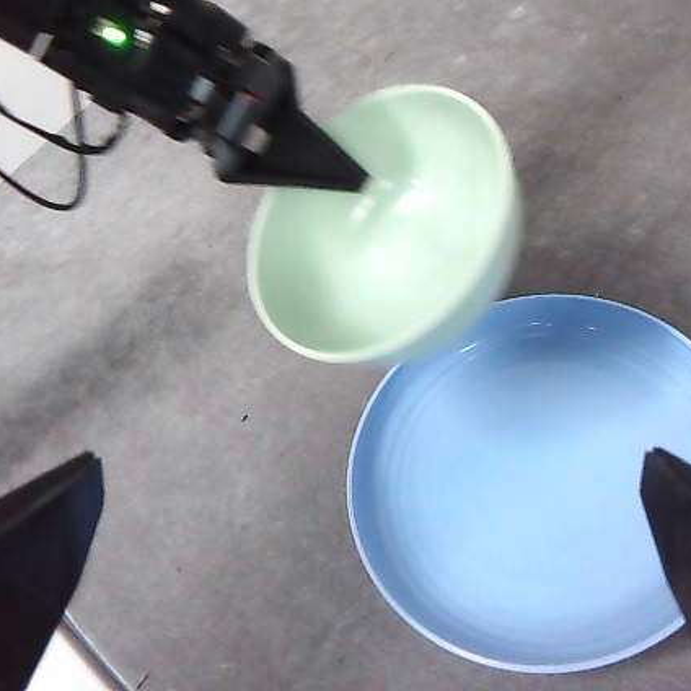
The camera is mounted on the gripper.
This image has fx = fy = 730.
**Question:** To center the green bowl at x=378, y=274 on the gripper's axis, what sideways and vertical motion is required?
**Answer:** right 0.1 inches, down 2.3 inches

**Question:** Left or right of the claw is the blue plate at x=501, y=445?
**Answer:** right

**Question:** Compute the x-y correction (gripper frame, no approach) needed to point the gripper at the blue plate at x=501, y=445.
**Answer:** right 2.7 inches, down 5.8 inches

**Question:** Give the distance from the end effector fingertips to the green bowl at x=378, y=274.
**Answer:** about 10.9 inches

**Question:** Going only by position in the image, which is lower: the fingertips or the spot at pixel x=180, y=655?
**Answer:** the spot at pixel x=180, y=655

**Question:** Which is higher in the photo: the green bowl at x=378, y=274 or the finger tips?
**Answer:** the green bowl at x=378, y=274

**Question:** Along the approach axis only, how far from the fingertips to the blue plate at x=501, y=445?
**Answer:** about 9.3 inches

